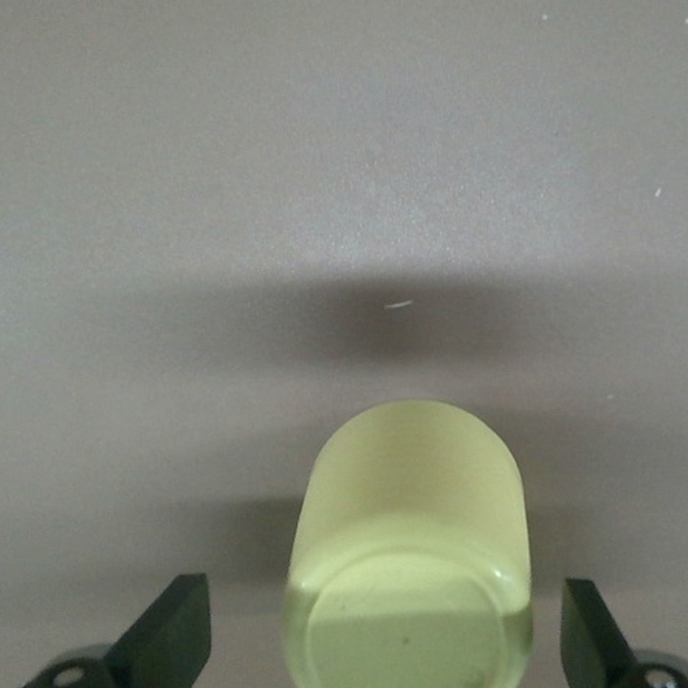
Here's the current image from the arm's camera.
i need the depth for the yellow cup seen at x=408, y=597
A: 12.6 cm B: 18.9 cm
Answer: A
